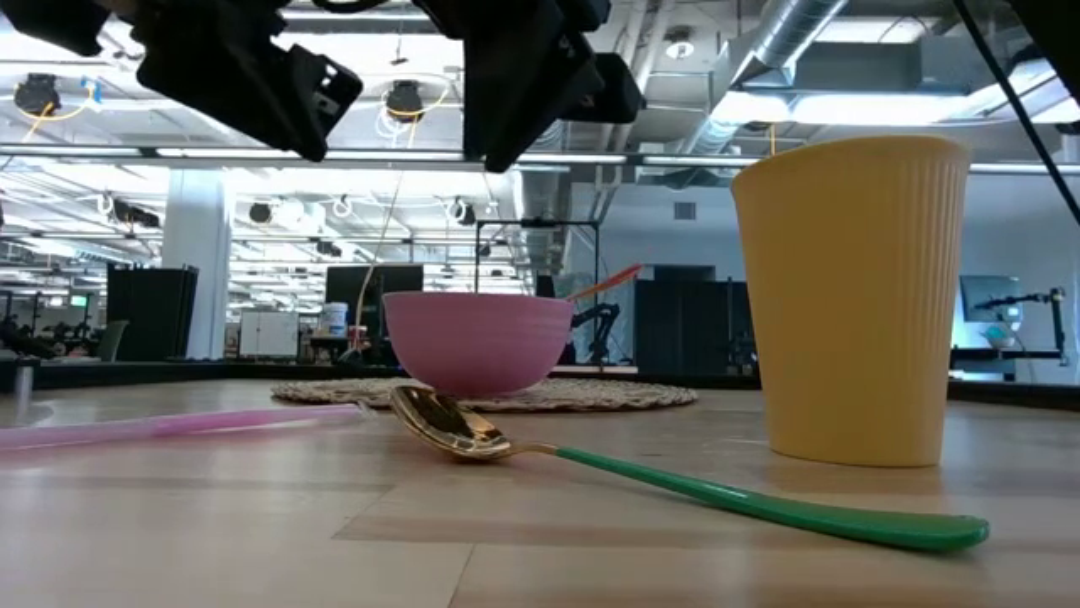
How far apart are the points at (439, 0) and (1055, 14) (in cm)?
38.6
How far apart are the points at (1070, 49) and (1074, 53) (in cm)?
0.3
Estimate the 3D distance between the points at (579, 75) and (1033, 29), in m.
0.322
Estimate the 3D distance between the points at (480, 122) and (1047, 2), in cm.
37.6
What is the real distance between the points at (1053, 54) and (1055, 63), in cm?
0.6
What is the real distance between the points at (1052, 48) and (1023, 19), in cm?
2.6
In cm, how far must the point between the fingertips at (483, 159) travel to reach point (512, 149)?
1.6
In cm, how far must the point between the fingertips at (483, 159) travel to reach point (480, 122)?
1.9
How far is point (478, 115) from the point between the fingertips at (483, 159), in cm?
2.1
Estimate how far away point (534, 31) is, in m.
0.244
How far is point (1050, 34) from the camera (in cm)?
35.7
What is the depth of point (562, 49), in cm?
29.1
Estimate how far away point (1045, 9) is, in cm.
35.1
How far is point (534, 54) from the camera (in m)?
0.251
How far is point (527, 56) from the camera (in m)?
0.249
